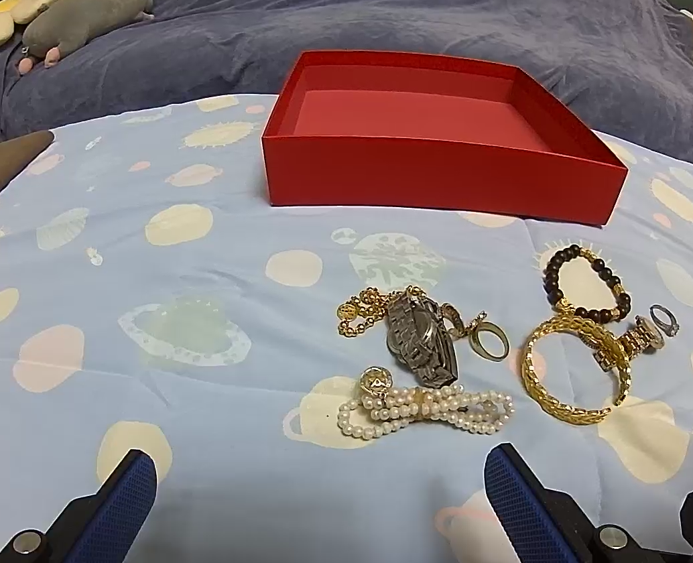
What distance separates the red box at (x=439, y=143) from the camera?
Options: 4.9 centimeters | 23.1 centimeters | 2.3 centimeters | 10.7 centimeters

23.1 centimeters

Seen from the camera, which is farther off, the jewelry at (x=425, y=351) or pixel (x=558, y=294)?
Options: the jewelry at (x=425, y=351) | pixel (x=558, y=294)

pixel (x=558, y=294)

What distance separates pixel (x=103, y=501) from the camera?
Options: 2.0 centimeters | 7.3 centimeters | 3.9 centimeters | 1.1 centimeters

7.3 centimeters

What distance is there between the jewelry at (x=425, y=351) and the red box at (x=439, y=143)?
Options: 22.0 centimeters | 12.8 centimeters

12.8 centimeters

At what distance from the camera does pixel (x=154, y=446) appear?
Options: 28.5 centimeters | 3.9 centimeters | 14.6 centimeters | 7.5 centimeters

14.6 centimeters

How far are pixel (x=558, y=294) and pixel (x=462, y=364) from each other?
Options: 13.6 centimeters | 24.0 centimeters | 7.7 centimeters

7.7 centimeters

